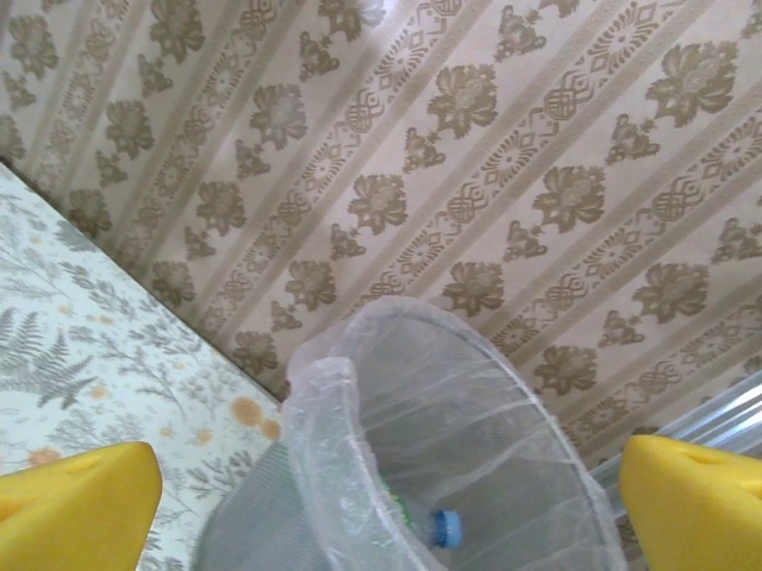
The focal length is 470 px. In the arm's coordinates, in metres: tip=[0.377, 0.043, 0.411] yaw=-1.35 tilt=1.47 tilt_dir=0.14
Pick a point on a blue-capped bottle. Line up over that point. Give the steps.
Blue-capped bottle: at (443, 528)
Spot straight below the gripper: below the image
Error right in the image ≈ 0.251 m
Error up in the image ≈ 0.182 m
Image right, in the arm's axes = (cos(yaw), sin(yaw)) = (cos(-1.35), sin(-1.35)) = (0.219, -0.976)
Image up, in the arm's axes = (-sin(yaw), cos(yaw)) = (0.976, 0.219)
Move = error right × image right + error up × image up = 0.251 × (0.219, -0.976) + 0.182 × (0.976, 0.219) = (0.233, -0.205) m
New position = tip + move = (0.377, 0.043) + (0.233, -0.205) = (0.610, -0.162) m
Length of the move = √(0.233² + (-0.205)²) = 0.310 m
Lined up before moving (within 0.02 m)? 0.310 ≥ 0.02, so no
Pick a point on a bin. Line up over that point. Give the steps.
Bin: at (478, 391)
Spot straight below the gripper: below the image
Error right in the image ≈ 0.226 m
Error up in the image ≈ 0.269 m
Image right, in the arm's axes = (cos(yaw), sin(yaw)) = (cos(-1.35), sin(-1.35)) = (0.219, -0.976)
Image up, in the arm's axes = (-sin(yaw), cos(yaw)) = (0.976, 0.219)
Move = error right × image right + error up × image up = 0.226 × (0.219, -0.976) + 0.269 × (0.976, 0.219) = (0.312, -0.162) m
New position = tip + move = (0.377, 0.043) + (0.312, -0.162) = (0.689, -0.119) m
Length of the move = √(0.312² + (-0.162)²) = 0.352 m
Lined up before moving (within 0.02 m)? 0.352 ≥ 0.02, so no
